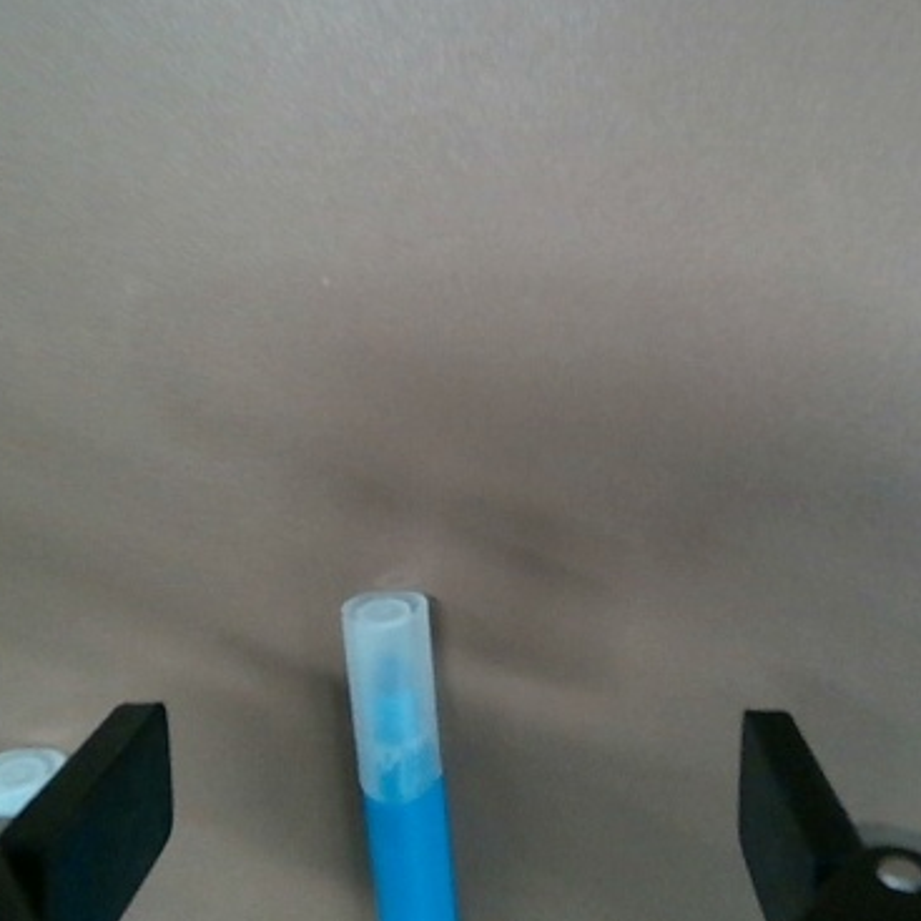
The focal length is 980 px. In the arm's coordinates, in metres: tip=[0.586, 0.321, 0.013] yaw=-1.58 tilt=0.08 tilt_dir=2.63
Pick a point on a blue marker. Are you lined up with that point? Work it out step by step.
Blue marker: pixel (407, 804)
Where the gripper would land: (475, 682)
Offset right in the picture: about -0.012 m
Offset up in the picture: about -0.019 m
Picture right, in the arm's axes = (cos(yaw), sin(yaw)) = (cos(-1.58), sin(-1.58)) = (-0.009, -1.000)
Picture up, in the arm's axes = (-sin(yaw), cos(yaw)) = (1.000, -0.009)
Move = offset right * picture right + offset up * picture up = -0.012 * (-0.009, -1.000) + (-0.019) * (1.000, -0.009) = (-0.019, 0.012) m
Target = tip + move = (0.586, 0.321) + (-0.019, 0.012) = (0.567, 0.333) m
Distance to move = sqrt((-0.019)^2 + 0.012^2) = 0.022 m
Lined up (within 0.02 m)? 0.022 >= 0.02, so no
